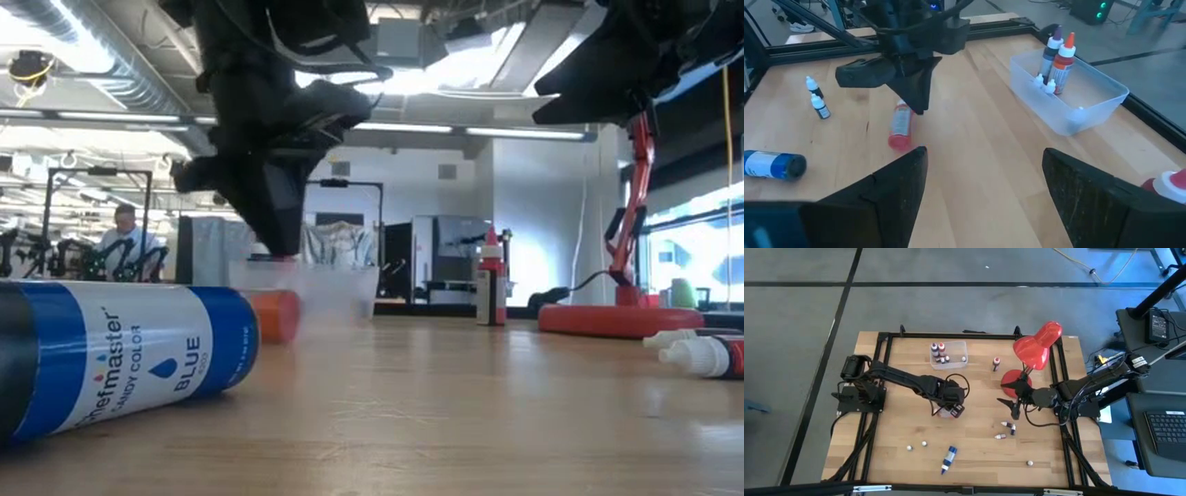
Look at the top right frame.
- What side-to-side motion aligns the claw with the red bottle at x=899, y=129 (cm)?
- left: 11.3 cm
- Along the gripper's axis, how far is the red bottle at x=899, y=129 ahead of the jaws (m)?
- 0.229 m
